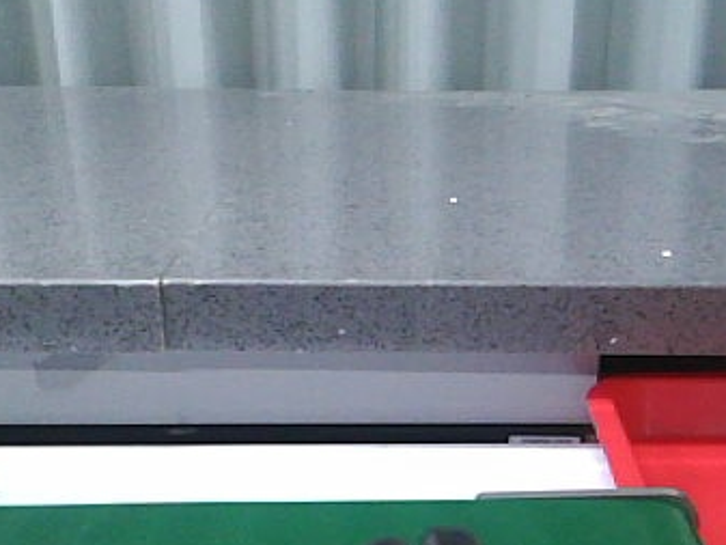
Q1. Estimate the true distance between point x=248, y=72 and point x=582, y=57.
A) 81.4cm
B) 53.6cm
C) 35.3cm
A1. C

Q2. Depth of point x=192, y=39 from the viewer?
A) 190.1cm
B) 324.3cm
C) 553.1cm
D) 111.5cm
A2. D

Q3. Along the viewing direction, how far away is point x=582, y=57?
A) 929.0cm
B) 453.1cm
C) 221.0cm
D) 107.8cm
A3. D

Q4. Figure out the depth difference between point x=683, y=37 and the closer point x=309, y=233
A) 43.8cm
B) 77.5cm
A4. A

